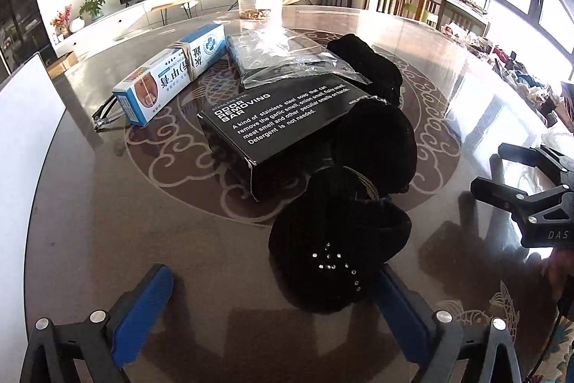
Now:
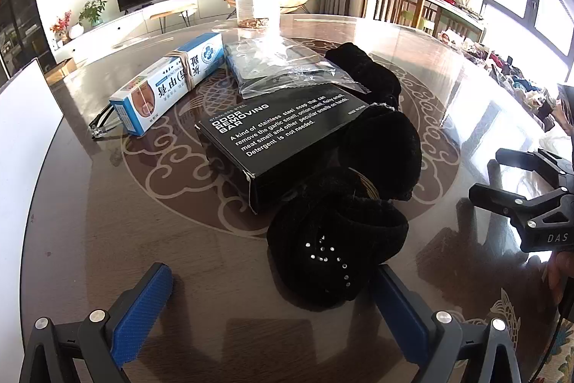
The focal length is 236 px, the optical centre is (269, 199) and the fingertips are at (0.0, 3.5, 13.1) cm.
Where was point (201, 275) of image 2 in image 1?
[202, 264]
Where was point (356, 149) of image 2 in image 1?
[349, 142]
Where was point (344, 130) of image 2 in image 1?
[339, 121]
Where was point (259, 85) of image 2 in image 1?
[261, 75]
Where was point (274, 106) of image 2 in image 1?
[275, 96]
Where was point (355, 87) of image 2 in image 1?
[356, 78]
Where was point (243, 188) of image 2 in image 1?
[245, 176]
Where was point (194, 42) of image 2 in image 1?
[196, 33]
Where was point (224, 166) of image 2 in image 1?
[226, 155]
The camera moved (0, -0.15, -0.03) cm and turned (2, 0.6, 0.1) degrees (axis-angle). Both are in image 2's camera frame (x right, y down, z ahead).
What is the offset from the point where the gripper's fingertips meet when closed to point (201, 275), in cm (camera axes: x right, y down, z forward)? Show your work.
Match in image 1: (202, 264)
Lens distortion: small
Without the rotation = (202, 264) rotated by (-2, -0.6, -0.1) degrees = (199, 273)
Shift in x = 199 - 201 = -2 px, too small to triangulate
Depth by eye ≈ 11.5 cm
Right of the camera ≈ -3.6 cm
Down from the camera ≈ 3.9 cm
From the fingertips = (right, down, depth) - fingertips = (-3.6, 3.9, 11.5) - (0.0, 3.5, 13.1) = (-3.6, 0.4, -1.6) cm
If I closed now, would that point be between the fingertips? maybe
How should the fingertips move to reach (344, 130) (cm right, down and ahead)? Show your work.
Match in image 1: (339, 121)
Lens distortion: small
Without the rotation = (339, 121) rotated by (-2, -0.6, -0.1) degrees = (335, 130)
Shift in x = 335 - 344 = -9 px, too small to triangulate
Depth by eye ≈ 13.1 cm
Right of the camera ≈ 4.5 cm
Down from the camera ≈ -4.1 cm
From the fingertips = (right, down, depth) - fingertips = (4.5, -4.1, 13.1) - (0.0, 3.5, 13.1) = (4.5, -7.6, 0.0) cm
If I closed now, would that point be between the fingertips? no
